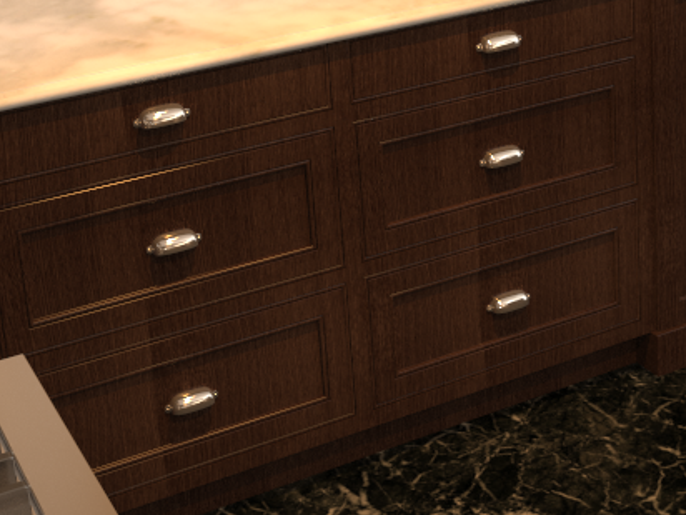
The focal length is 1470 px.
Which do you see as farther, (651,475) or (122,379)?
(651,475)

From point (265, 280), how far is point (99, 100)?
477mm

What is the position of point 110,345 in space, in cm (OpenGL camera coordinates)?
(-40, -15, -262)

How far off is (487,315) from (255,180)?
61 cm

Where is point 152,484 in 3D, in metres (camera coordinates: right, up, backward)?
(-0.34, -0.39, -2.76)

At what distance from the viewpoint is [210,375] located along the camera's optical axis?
274 centimetres

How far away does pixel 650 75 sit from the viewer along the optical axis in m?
2.93

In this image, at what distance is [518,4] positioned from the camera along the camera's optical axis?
2737mm

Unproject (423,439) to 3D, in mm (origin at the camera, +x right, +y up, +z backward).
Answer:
(164, -357, -3057)

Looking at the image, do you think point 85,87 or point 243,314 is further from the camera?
point 243,314

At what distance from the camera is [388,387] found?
2914mm

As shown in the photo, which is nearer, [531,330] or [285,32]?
[285,32]

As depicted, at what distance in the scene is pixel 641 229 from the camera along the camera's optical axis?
3.06 m

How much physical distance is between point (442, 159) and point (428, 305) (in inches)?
11.6

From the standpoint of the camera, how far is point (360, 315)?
9.28ft

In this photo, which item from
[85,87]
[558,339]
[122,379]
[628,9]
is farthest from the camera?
[558,339]

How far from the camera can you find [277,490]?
294cm

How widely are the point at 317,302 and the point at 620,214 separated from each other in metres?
0.68

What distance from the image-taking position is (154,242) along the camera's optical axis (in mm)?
2589

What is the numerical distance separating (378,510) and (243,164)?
0.71 metres

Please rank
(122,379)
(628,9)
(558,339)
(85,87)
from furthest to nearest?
(558,339)
(628,9)
(122,379)
(85,87)

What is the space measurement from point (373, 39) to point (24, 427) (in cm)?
138

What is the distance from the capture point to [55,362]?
8.49ft
